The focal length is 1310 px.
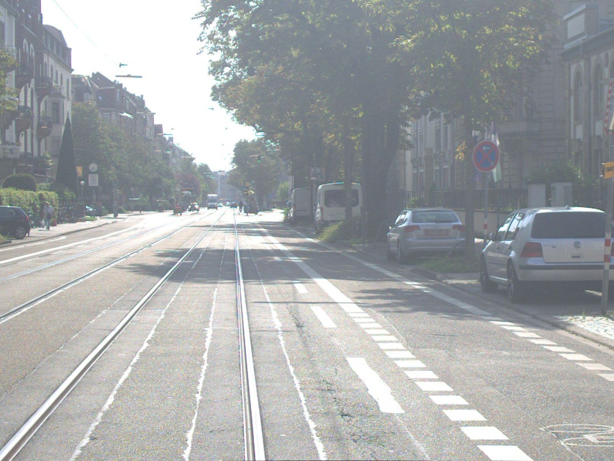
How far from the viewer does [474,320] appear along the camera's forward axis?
53.7ft

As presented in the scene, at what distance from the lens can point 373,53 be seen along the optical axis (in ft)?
147

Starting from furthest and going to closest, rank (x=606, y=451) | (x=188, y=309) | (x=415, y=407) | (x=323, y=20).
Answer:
1. (x=323, y=20)
2. (x=188, y=309)
3. (x=415, y=407)
4. (x=606, y=451)

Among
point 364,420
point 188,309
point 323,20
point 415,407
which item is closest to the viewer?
point 364,420

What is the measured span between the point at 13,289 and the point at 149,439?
45.8 feet

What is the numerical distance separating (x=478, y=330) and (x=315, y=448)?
7698mm

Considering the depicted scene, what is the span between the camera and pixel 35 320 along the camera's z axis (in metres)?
16.1

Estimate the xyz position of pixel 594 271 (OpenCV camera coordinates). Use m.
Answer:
(4.15, 0.58, 18.90)

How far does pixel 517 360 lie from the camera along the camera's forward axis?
1256cm

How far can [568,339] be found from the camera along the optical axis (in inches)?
579

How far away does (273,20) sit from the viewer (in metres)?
46.9

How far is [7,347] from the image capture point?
1318 centimetres

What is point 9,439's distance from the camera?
8159 millimetres

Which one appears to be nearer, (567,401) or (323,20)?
(567,401)

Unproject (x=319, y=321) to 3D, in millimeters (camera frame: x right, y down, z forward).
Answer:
(154, 1102, 16042)

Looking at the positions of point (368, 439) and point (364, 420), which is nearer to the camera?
point (368, 439)

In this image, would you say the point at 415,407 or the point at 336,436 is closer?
the point at 336,436

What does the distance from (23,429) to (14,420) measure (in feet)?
0.93

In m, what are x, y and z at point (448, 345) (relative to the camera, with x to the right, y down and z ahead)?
(1.48, 1.20, 13.71)

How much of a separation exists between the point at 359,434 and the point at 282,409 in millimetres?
963

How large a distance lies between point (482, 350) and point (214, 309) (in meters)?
5.44

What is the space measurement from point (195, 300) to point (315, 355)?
6587 millimetres

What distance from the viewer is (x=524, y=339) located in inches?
573
